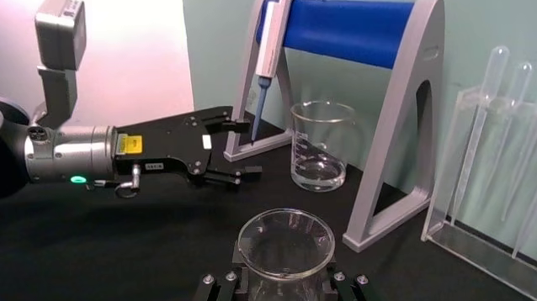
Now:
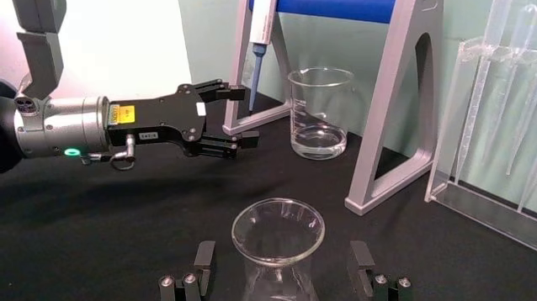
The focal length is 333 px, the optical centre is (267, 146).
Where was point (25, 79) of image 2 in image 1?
[39, 109]
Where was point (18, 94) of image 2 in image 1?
[32, 123]
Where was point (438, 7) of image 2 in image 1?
[438, 56]
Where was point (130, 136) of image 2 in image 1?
[136, 166]
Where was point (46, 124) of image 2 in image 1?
[56, 152]
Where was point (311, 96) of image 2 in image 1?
[312, 127]
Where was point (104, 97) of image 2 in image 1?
[113, 127]
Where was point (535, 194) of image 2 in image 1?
[530, 240]
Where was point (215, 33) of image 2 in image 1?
[220, 57]
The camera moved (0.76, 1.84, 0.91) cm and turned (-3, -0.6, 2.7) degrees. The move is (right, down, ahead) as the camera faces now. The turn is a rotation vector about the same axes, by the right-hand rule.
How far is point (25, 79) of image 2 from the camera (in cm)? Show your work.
Same point in image 1: (39, 109)
Lens distortion: small
With the camera's turn undone = (39, 109) rotated by (3, 0.6, -2.7) degrees = (41, 102)
Parallax in y = 102 - 79 = 23 px
Pixels from centre = 102 - 146 = -44 px
Depth = (focal length * move down - pixels from centre * move ahead) / parallax = (333 * 1.84 - (-44) * 0.91) / 23 = (612.72 - (-40.04)) / 23 = 652.76 / 23 = 28.4 cm
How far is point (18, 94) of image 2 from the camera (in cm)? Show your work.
Same point in image 1: (32, 123)
Lens distortion: small
With the camera's turn undone = (32, 123) rotated by (3, 0.6, -2.7) degrees = (35, 117)
Parallax in y = 117 - 94 = 23 px
Pixels from centre = 117 - 146 = -29 px
Depth = (focal length * move down - pixels from centre * move ahead) / parallax = (333 * 1.84 - (-29) * 0.91) / 23 = (612.72 - (-26.39)) / 23 = 639.11 / 23 = 27.8 cm
